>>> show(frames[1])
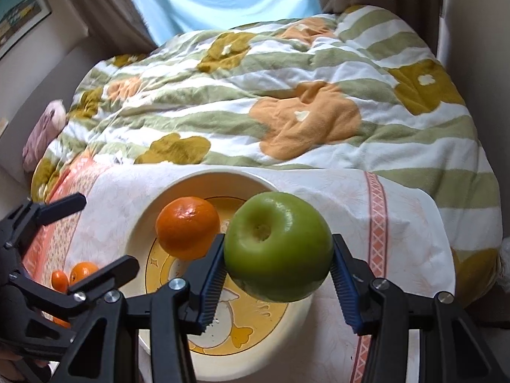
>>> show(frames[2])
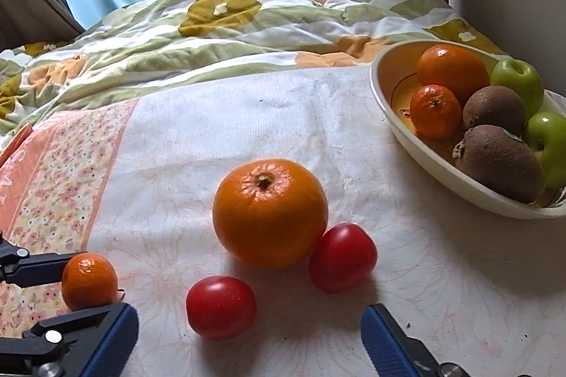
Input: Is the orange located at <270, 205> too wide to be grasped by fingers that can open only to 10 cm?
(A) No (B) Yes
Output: A
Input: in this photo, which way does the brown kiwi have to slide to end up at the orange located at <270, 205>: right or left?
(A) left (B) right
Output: A
